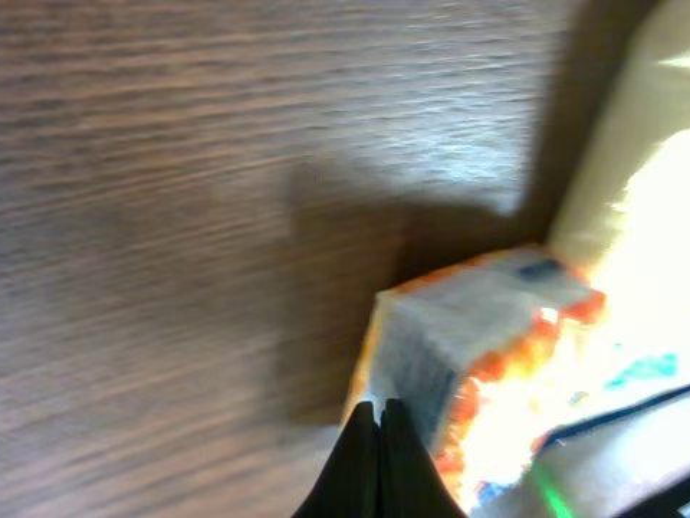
The spot at 98,399 — depth?

Around 9.7 cm.

Distance of the spot at 151,245 from the lens?

Around 8.2 cm.

What distance separates the spot at 657,42 from the camera?

Around 8.2 cm.

depth of the spot at 628,291

Around 11.0 cm.

